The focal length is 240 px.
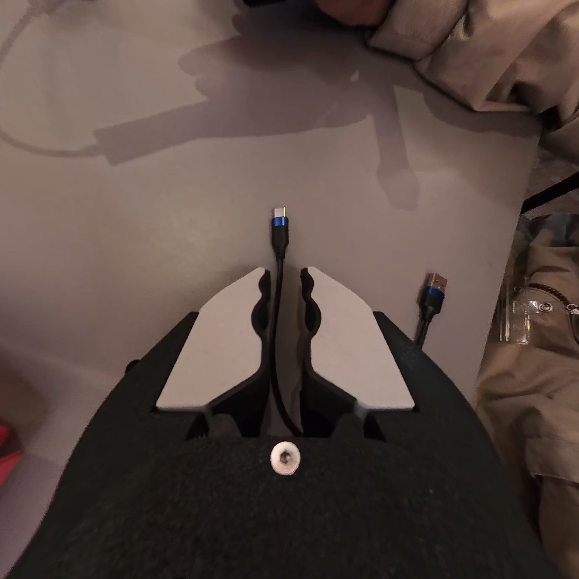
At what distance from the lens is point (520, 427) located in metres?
0.205

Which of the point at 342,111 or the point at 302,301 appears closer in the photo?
the point at 302,301

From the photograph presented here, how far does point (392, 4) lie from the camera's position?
18.3 cm

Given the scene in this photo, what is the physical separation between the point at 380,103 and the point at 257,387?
248 millimetres

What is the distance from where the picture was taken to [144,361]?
74 mm

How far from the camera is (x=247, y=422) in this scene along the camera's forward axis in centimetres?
13.1

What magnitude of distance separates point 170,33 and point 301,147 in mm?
120

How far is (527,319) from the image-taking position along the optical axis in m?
0.240

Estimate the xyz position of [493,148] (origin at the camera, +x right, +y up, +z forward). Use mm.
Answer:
(195, 134, 232)

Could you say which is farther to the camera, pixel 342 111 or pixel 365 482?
pixel 342 111

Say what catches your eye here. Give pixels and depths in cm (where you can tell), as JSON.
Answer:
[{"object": "clear plastic holder", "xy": [520, 313]}, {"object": "black cable", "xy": [273, 344]}, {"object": "grey tabletop", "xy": [125, 219], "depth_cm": 13.9}, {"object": "beige sleeve", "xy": [454, 37], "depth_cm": 18.6}]

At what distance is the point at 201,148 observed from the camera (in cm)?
15.9

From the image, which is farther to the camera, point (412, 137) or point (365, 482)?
point (412, 137)

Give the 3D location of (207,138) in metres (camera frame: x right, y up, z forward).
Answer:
(-0.055, 0.100, 0.162)

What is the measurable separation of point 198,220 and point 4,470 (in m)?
0.132

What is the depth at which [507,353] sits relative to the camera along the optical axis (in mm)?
232

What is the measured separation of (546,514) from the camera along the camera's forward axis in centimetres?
17.9

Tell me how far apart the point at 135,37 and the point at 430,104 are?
241 millimetres
